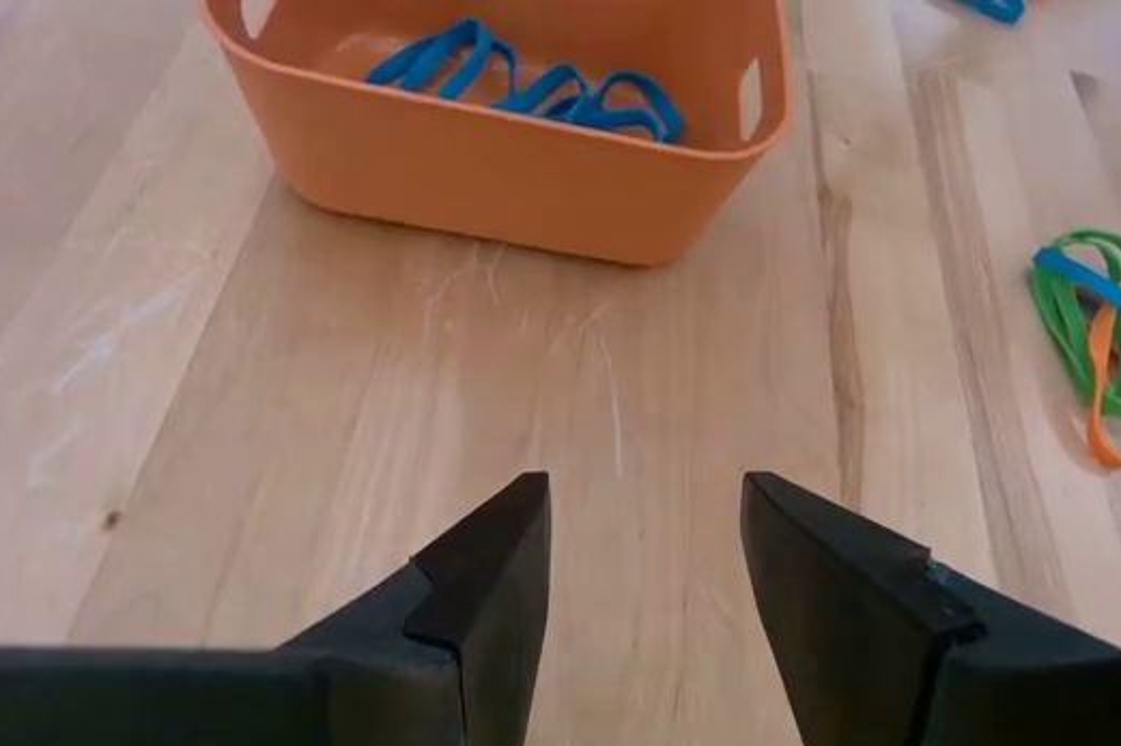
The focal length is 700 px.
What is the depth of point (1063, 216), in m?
0.29
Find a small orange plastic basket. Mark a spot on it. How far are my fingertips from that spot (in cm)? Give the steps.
Where the fingertips would meet: at (647, 515), depth ≈ 11.0 cm
Small orange plastic basket: at (401, 158), depth ≈ 18.2 cm
Forward = object depth − fingertip depth = 18.2 − 11.0 = 7.2 cm
Right of the fingertips ≈ -5.7 cm
Down from the fingertips ≈ -8.1 cm
Straight-line distance = √(forward² + right² + down²) = √(7.2² + (-5.7)² + (-8.1)²) = 12.2 cm
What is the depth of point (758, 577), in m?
0.10
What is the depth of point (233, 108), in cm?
22.9
